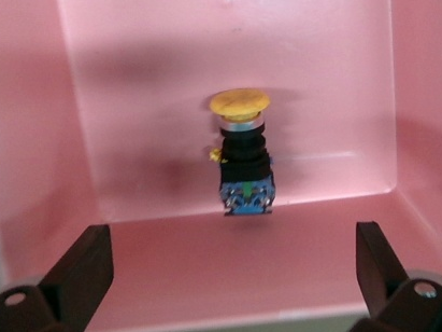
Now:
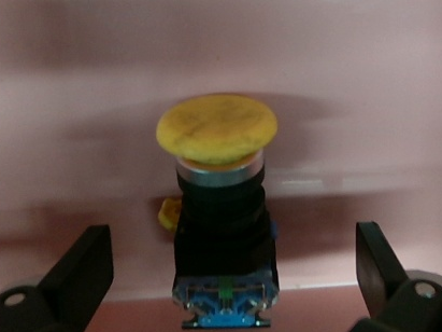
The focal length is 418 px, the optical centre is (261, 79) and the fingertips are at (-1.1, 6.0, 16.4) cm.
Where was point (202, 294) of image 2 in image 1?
[235, 194]
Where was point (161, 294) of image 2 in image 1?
[210, 208]
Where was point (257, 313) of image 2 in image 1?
[264, 205]
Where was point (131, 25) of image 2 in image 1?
[192, 55]
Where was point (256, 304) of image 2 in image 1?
[263, 199]
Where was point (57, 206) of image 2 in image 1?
[151, 154]
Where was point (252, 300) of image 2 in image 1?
[261, 197]
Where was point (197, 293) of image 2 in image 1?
[232, 194]
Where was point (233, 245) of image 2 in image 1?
[250, 164]
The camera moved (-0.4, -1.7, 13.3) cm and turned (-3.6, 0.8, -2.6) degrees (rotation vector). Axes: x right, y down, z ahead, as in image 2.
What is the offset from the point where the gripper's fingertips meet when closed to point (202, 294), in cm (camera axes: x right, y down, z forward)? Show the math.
Same point in image 1: (235, 194)
Lens distortion: small
Corrected for the turn = (235, 194) rotated by (3.6, -0.8, 2.6) degrees = (225, 165)
Disparity in y = 165 − 294 = -129 px
Pixels from centre = 165 − 79 = 86 px
Depth = (focal length × move down − pixels from centre × move ahead) / disparity = (418 × (-1.7) − 86 × 13.3) / (-129) = (-710.6 − 1143.8) / (-129) = -1854.4 / (-129) = 14.4 cm
Right of the camera = (x − centre x) × depth / focal length = (202 − 261) × 14.4 / 418 = -2.0 cm
Down from the camera = (y − centre y) × depth / focal length = (294 − 79) × 14.4 / 418 = 7.4 cm
Offset = (right, down, depth) − fingertips = (-2.0, 7.4, 14.4) − (-1.1, 6.0, 16.4) = (-0.9, 1.4, -2.0) cm
Between the fingers? maybe
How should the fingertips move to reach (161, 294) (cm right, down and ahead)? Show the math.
Same point in image 1: (210, 208)
Lens distortion: small
Corrected for the turn = (210, 208) rotated by (3.6, -0.8, 2.6) degrees = (200, 177)
Disparity in y = 177 − 294 = -117 px
Pixels from centre = 177 − 79 = 98 px
Depth = (focal length × move down − pixels from centre × move ahead) / disparity = (418 × (-1.7) − 98 × 13.3) / (-117) = (-710.6 − 1303.4) / (-117) = -2014 / (-117) = 17.2 cm
Right of the camera ≈ -4.2 cm
Down from the camera ≈ 9.0 cm
Offset = (right, down, depth) − fingertips = (-4.2, 9.0, 17.2) − (-1.1, 6.0, 16.4) = (-3.1, 3.0, 0.8) cm
Between the fingers? no
